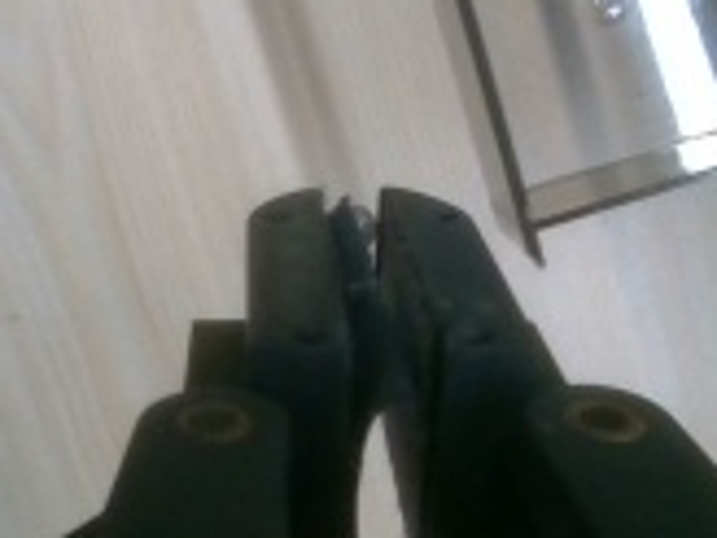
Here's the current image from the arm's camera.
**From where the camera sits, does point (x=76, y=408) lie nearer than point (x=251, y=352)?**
No.

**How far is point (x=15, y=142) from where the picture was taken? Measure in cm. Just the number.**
23.2

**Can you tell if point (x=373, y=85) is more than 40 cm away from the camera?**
No.

